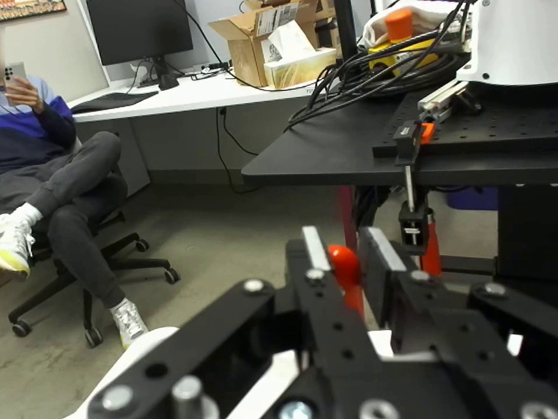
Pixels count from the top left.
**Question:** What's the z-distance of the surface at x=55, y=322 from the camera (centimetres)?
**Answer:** approx. 170.5 centimetres

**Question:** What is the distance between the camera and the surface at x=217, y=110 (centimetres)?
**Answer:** approx. 242.5 centimetres

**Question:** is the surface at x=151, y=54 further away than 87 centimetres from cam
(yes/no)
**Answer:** yes

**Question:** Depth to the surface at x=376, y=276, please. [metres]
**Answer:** approx. 0.150 metres

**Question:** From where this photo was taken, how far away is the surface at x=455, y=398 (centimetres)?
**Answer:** approx. 8.7 centimetres

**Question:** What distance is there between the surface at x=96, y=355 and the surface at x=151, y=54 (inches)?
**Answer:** approx. 58.2 inches

